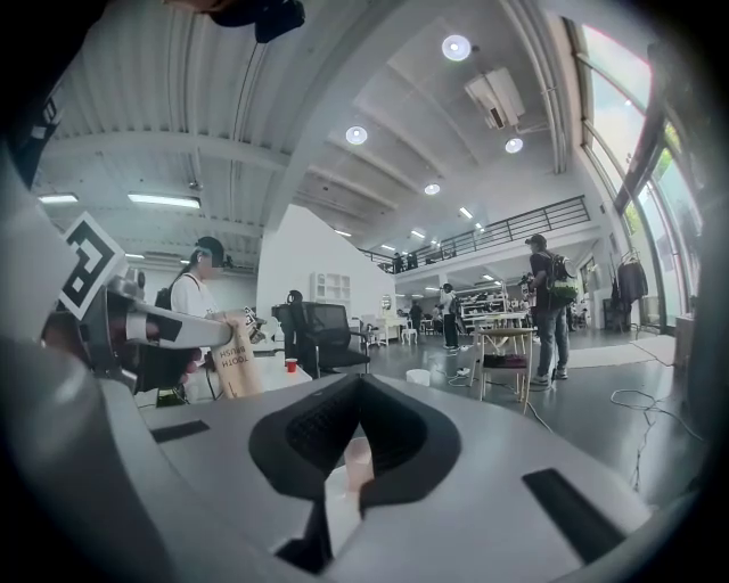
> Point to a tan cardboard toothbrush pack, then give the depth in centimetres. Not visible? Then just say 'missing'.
[236, 362], 15 centimeters
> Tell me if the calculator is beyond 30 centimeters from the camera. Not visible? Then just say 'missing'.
missing
